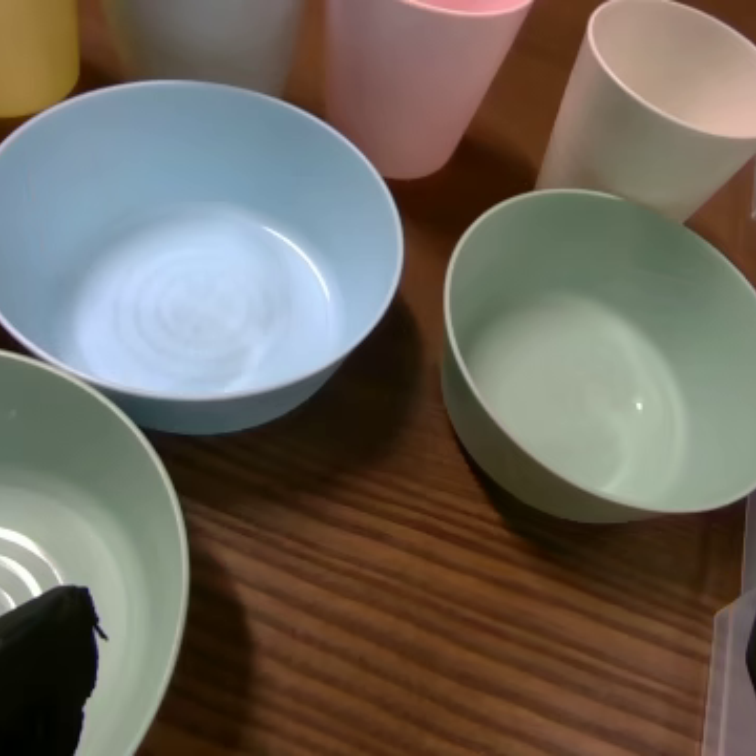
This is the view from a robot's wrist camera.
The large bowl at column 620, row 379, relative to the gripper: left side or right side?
Relative to the gripper, the large bowl at column 620, row 379 is on the right.
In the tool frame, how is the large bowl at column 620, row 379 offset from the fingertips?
The fingertips will meet the large bowl at column 620, row 379 after a gripper-frame move of 74 mm to the right, 43 mm down and 164 mm forward.
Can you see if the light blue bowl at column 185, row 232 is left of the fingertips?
yes
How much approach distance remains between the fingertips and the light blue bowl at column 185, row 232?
In the gripper's forward direction, the gap from the tips to the light blue bowl at column 185, row 232 measures 175 mm.
